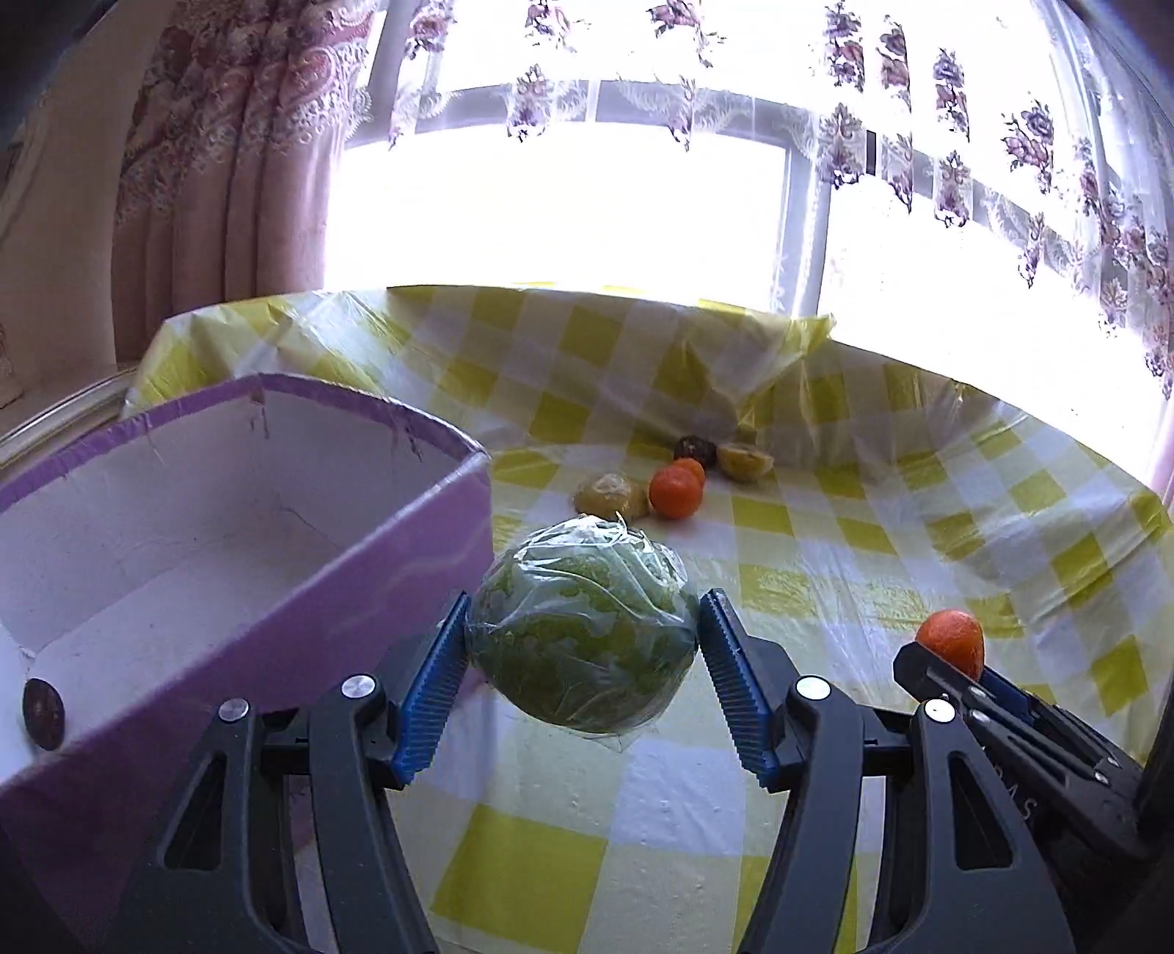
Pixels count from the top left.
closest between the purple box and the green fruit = The green fruit.
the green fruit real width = 5 centimeters.
